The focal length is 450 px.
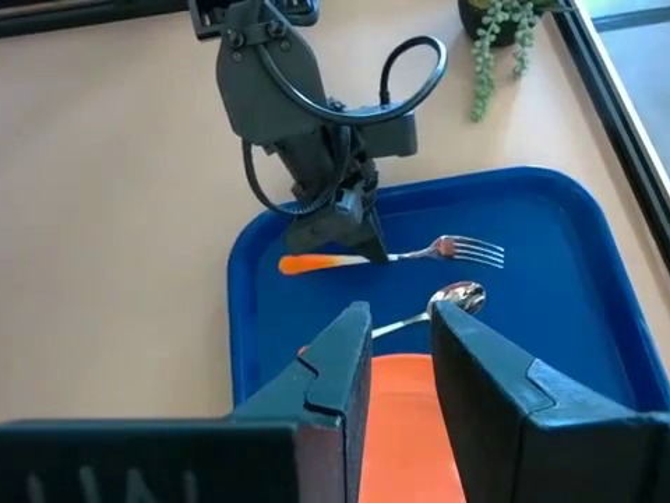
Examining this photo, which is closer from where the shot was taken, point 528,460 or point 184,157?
point 528,460

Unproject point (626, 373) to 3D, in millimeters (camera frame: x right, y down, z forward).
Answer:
(262, 110, 388)

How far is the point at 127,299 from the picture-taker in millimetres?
474

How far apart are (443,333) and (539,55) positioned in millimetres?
569

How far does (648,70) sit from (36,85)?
202.6 centimetres

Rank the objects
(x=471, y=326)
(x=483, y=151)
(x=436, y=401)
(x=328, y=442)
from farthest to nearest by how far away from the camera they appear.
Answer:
(x=483, y=151)
(x=436, y=401)
(x=471, y=326)
(x=328, y=442)

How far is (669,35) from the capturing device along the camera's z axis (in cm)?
176.1

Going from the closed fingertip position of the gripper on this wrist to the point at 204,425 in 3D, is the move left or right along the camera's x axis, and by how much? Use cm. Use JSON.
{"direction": "left", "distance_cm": 2.9}

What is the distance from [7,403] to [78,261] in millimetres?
145

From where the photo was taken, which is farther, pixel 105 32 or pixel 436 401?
pixel 105 32

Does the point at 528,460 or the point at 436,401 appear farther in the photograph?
the point at 436,401

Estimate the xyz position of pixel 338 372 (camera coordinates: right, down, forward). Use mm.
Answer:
(1, 19, 70)

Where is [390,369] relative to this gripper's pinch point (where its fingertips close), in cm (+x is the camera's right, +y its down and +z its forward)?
(2.9, 8.1, 27.4)

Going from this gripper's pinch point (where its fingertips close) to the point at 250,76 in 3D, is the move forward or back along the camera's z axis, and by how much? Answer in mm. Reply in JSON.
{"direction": "forward", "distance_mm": 164}

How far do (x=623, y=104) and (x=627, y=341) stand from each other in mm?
276

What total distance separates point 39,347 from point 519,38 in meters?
0.602

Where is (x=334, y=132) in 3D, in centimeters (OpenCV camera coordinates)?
(0.0, -8.4, 32.2)

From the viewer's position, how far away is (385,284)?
0.445 metres

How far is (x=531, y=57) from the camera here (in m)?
0.543

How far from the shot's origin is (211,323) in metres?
0.456

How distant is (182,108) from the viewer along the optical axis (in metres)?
0.560

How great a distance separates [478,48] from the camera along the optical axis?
51.7cm

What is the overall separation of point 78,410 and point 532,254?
1.493ft

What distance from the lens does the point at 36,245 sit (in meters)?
0.507

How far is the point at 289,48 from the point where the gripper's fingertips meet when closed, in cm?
21.4

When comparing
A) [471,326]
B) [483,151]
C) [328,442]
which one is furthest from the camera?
[483,151]

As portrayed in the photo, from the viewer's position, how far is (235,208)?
50.3cm
